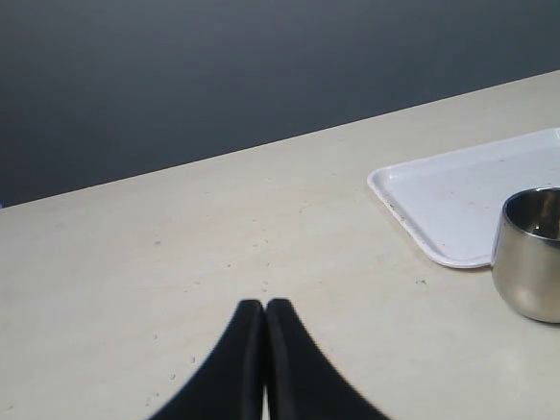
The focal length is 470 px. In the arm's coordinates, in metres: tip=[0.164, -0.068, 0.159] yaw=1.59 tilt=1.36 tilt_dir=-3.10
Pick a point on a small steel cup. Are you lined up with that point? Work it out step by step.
Small steel cup: pixel (533, 252)
Going straight down, the gripper lands: below the picture
Error right in the picture ≈ 0.169 m
Error up in the picture ≈ 0.174 m
Picture right, in the arm's axes = (cos(yaw), sin(yaw)) = (cos(1.59), sin(1.59)) = (-0.019, 1.000)
Picture up, in the arm's axes = (-sin(yaw), cos(yaw)) = (-1.000, -0.019)
Move = error right × picture right + error up × picture up = 0.169 × (-0.019, 1.000) + 0.174 × (-1.000, -0.019) = (-0.177, 0.166) m
Goal = tip + move = (0.164, -0.068) + (-0.177, 0.166) = (-0.013, 0.098) m
Length of the move = √((-0.177)² + 0.166²) = 0.243 m
Lined up (within 0.02 m)? 0.243 ≥ 0.02, so no
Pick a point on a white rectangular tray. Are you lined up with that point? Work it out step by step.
White rectangular tray: pixel (462, 197)
Going straight down, the gripper lands: below the picture
Error right in the picture ≈ 0.192 m
Error up in the picture ≈ 0.348 m
Picture right, in the arm's axes = (cos(yaw), sin(yaw)) = (cos(1.59), sin(1.59)) = (-0.019, 1.000)
Picture up, in the arm's axes = (-sin(yaw), cos(yaw)) = (-1.000, -0.019)
Move = error right × picture right + error up × picture up = 0.192 × (-0.019, 1.000) + 0.348 × (-1.000, -0.019) = (-0.352, 0.185) m
Goal = tip + move = (0.164, -0.068) + (-0.352, 0.185) = (-0.188, 0.117) m
Length of the move = √((-0.352)² + 0.185²) = 0.398 m
Lined up (within 0.02 m)? 0.398 ≥ 0.02, so no
